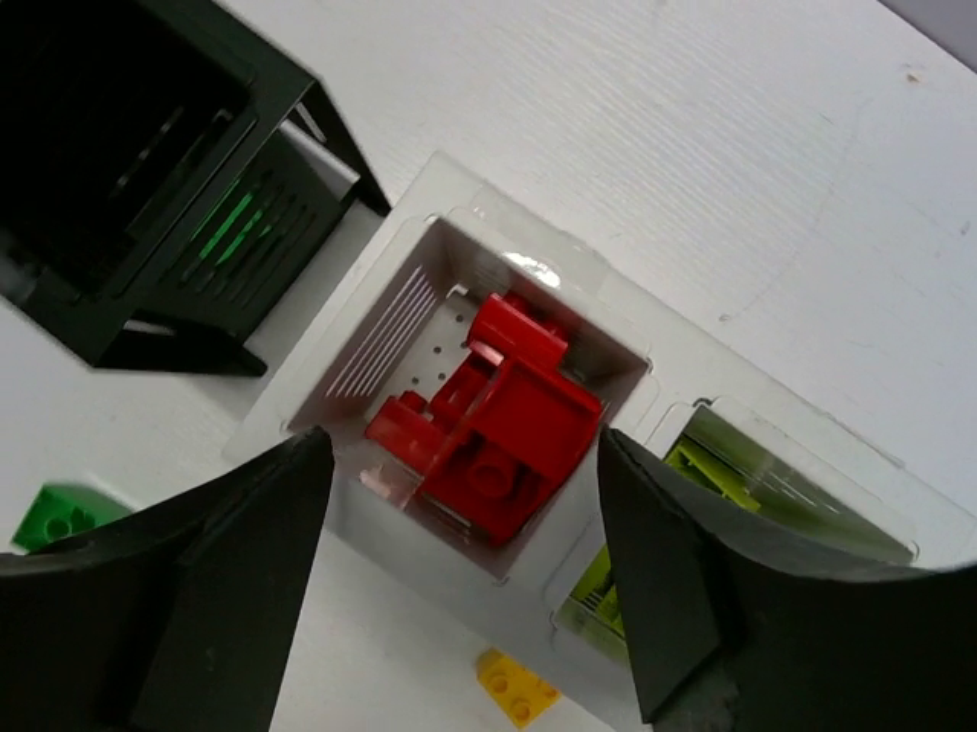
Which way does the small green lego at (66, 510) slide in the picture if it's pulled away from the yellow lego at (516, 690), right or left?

left

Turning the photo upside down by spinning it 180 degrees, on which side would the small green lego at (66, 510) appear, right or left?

right

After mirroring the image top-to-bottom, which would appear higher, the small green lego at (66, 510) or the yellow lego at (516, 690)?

the yellow lego

